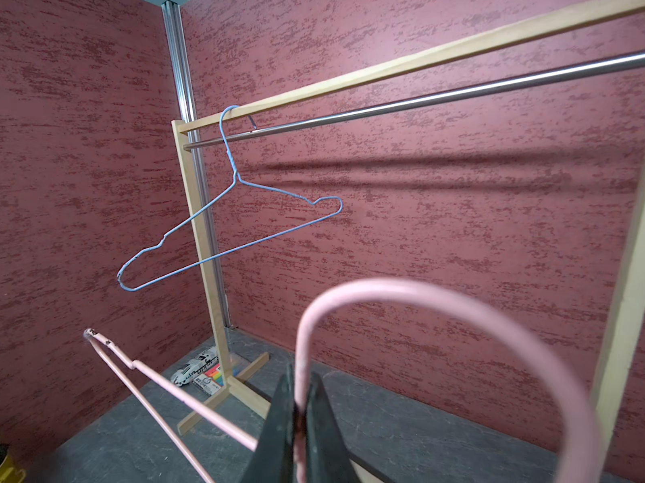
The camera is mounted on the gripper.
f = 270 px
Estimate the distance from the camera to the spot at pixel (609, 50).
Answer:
382 mm
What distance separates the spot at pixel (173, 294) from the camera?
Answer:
804 mm
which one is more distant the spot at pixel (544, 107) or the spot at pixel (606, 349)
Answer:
the spot at pixel (544, 107)
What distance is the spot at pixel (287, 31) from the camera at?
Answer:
568 mm
